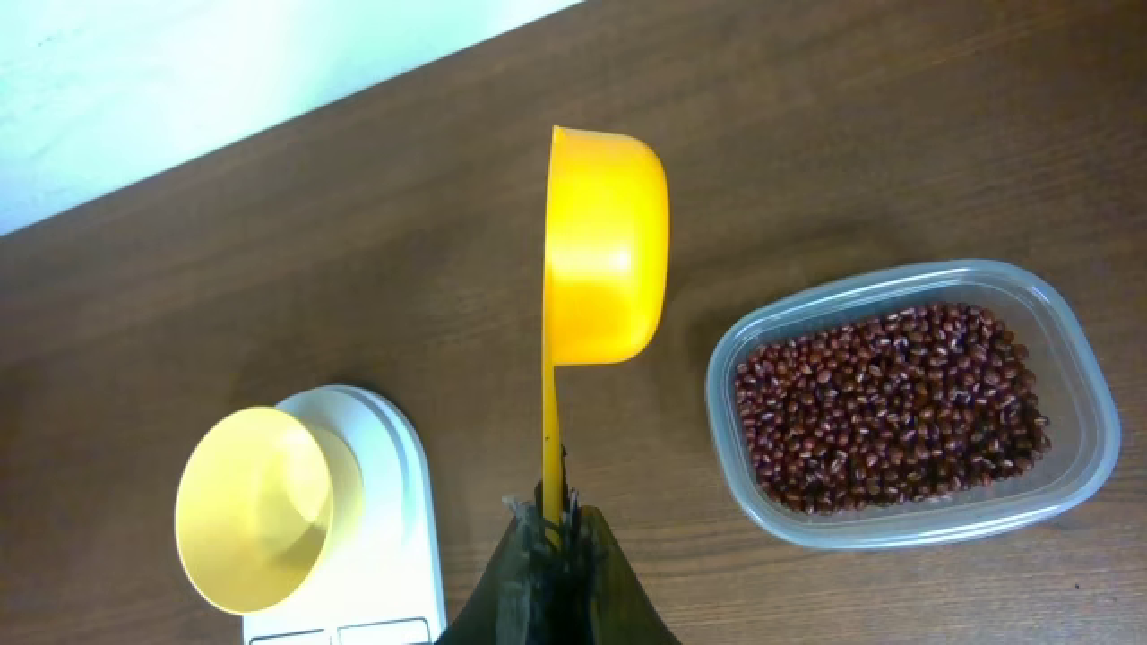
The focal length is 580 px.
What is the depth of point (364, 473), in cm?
37.6
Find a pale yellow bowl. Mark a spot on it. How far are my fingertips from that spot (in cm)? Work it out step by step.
Where the fingertips would meet: at (567, 535), depth ≈ 9.5 cm
Pale yellow bowl: at (269, 500), depth ≈ 39.5 cm
Forward = object depth − fingertip depth = 39.5 − 9.5 = 30.0 cm
Right of the fingertips ≈ -20.4 cm
Down from the fingertips ≈ 8.7 cm
Total distance = √(forward² + right² + down²) = √(30.0² + (-20.4)² + 8.7²) = 37.3 cm
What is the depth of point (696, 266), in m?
0.380
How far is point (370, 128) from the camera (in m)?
0.494
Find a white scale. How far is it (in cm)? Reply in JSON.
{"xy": [371, 601], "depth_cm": 37.5}
